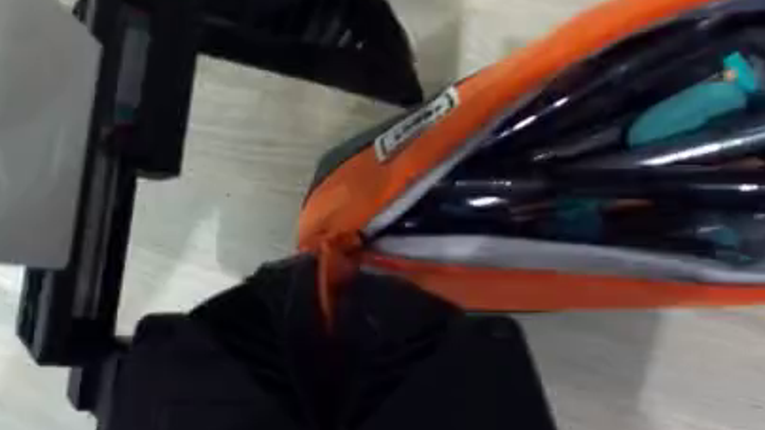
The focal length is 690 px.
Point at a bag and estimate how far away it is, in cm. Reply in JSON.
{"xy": [610, 91], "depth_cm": 25.4}
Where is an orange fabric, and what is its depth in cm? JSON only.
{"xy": [366, 182], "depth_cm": 22.7}
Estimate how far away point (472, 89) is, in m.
0.21
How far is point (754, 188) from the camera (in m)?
0.24
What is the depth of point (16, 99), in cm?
13.6
